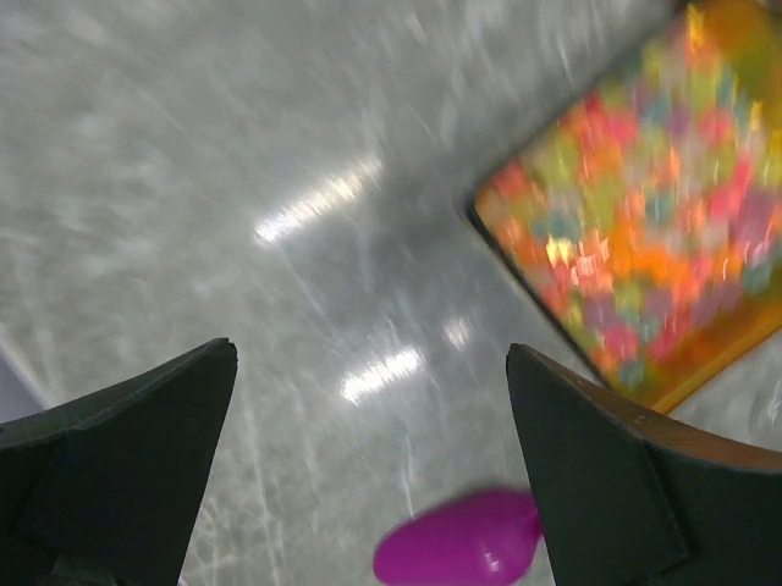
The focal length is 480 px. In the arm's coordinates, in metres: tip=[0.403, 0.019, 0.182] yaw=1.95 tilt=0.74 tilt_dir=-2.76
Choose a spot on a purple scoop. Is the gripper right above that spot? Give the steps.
Purple scoop: pixel (477, 540)
Going straight down, the gripper lands at: (383, 289)
Gap right in the image ≈ 0.064 m
Gap up in the image ≈ -0.166 m
Image right, in the arm's axes = (cos(yaw), sin(yaw)) = (cos(1.95), sin(1.95)) = (-0.370, 0.929)
Image up, in the arm's axes = (-sin(yaw), cos(yaw)) = (-0.929, -0.370)
Move = gap right × image right + gap up × image up = 0.064 × (-0.370, 0.929) + (-0.166) × (-0.929, -0.370) = (0.131, 0.121) m
Target = tip + move = (0.403, 0.019) + (0.131, 0.121) = (0.534, 0.140) m
Distance to move = √(0.131² + 0.121²) = 0.178 m
Lined up (within 0.02 m)? 0.178 ≥ 0.02, so no
